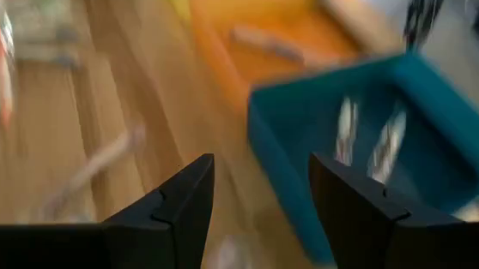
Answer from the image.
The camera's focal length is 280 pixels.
<question>Distance from the end of the fingers to the blue tray at [452, 162], please. (Unit: centimetres)</question>
<answer>33.8</answer>
